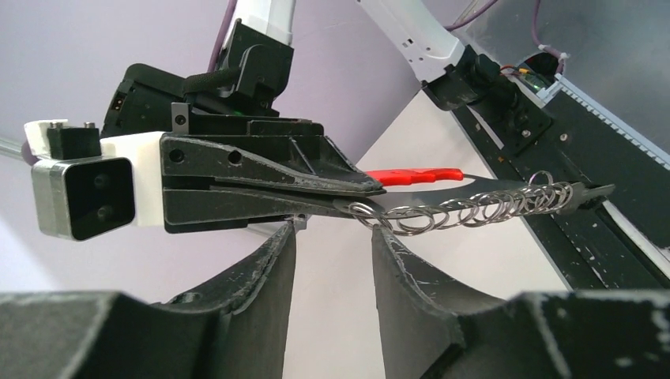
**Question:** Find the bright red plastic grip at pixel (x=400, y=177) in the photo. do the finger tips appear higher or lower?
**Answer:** Lower

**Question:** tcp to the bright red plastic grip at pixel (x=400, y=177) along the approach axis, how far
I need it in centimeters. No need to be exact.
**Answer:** Approx. 7 centimeters

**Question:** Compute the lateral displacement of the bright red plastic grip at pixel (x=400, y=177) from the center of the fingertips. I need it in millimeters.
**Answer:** 45 millimeters to the right

